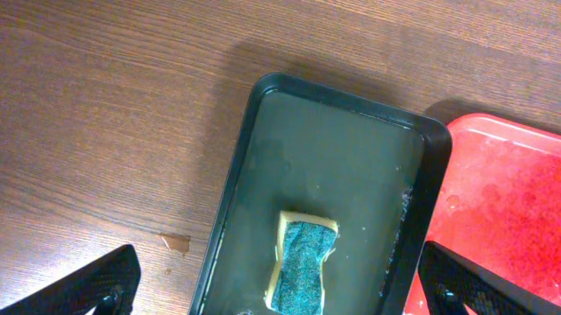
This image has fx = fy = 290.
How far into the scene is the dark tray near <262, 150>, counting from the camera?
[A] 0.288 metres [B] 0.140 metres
[A]
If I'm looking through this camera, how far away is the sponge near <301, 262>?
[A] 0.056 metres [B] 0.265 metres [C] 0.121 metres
[B]
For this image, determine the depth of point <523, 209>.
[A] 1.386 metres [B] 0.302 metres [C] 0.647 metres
[B]
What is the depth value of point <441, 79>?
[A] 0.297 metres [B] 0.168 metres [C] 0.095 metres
[A]
